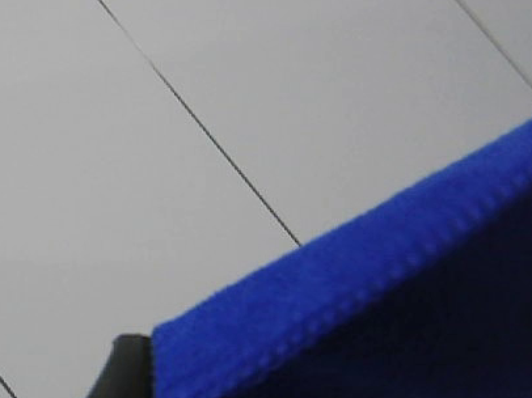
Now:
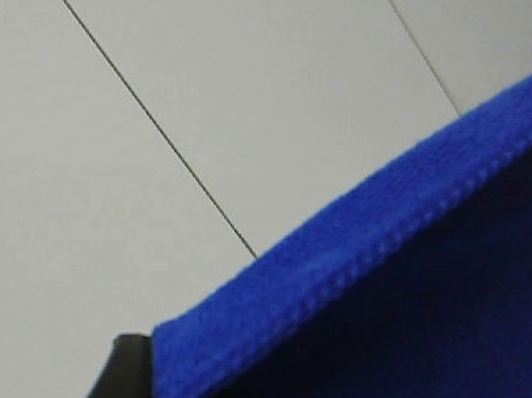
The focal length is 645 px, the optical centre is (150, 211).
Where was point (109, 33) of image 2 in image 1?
[240, 150]
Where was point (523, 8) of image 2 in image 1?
out of view
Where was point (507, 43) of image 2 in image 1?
out of view
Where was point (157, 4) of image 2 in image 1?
[288, 120]
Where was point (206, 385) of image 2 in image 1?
on the gripper
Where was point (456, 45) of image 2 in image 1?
out of view
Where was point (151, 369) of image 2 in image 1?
on the gripper
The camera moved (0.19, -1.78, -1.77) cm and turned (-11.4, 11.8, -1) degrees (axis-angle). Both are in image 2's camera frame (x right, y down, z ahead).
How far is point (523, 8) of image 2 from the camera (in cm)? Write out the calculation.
Same point in image 1: out of view, so can't triangulate
Depth by eye ≈ 108.3 cm
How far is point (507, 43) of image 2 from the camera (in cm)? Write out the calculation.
Same point in image 1: out of view, so can't triangulate
Depth by eye ≈ 107.6 cm
